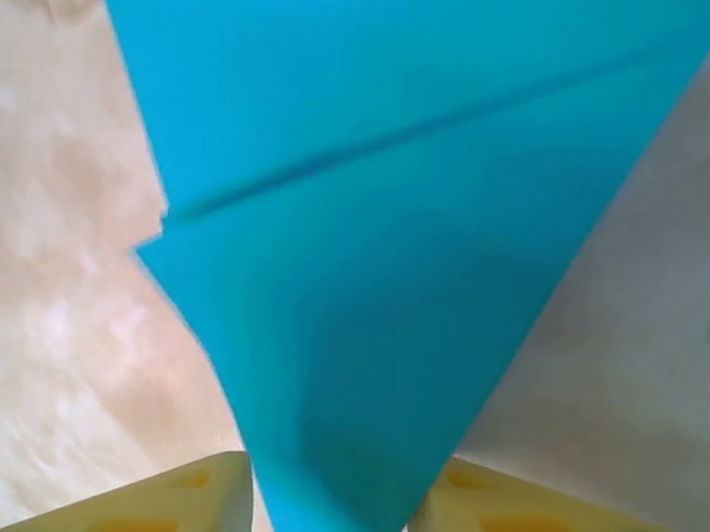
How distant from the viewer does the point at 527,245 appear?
0.100 meters

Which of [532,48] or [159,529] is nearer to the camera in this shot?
[159,529]

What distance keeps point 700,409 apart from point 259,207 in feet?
0.288

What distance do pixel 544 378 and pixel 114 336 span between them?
10.8 cm

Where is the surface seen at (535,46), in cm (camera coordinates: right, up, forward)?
(3.0, 3.7, 9.6)

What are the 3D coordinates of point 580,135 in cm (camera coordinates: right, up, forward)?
(3.7, 2.2, 9.5)

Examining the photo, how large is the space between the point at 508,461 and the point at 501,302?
0.031 metres

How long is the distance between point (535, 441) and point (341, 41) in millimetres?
84

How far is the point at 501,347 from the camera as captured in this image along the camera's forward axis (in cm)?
10.3

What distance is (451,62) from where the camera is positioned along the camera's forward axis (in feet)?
0.334

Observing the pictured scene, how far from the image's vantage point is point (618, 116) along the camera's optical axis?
93 mm

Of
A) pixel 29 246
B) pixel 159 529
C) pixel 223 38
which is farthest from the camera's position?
pixel 29 246

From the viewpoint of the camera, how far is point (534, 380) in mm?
104

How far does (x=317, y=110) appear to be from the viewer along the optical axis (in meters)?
0.114

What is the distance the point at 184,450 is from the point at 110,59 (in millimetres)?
100

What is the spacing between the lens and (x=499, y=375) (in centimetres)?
10.3

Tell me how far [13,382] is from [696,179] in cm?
18.5

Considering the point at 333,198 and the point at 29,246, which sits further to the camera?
the point at 29,246

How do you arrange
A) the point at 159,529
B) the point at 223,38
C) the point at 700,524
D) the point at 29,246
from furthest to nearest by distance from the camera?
1. the point at 29,246
2. the point at 223,38
3. the point at 700,524
4. the point at 159,529

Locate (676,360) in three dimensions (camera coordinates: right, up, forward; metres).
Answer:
(0.052, -0.015, 0.094)

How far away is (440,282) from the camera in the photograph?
10.5 cm

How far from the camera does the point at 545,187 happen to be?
9.8 cm

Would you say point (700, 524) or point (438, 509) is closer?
point (438, 509)
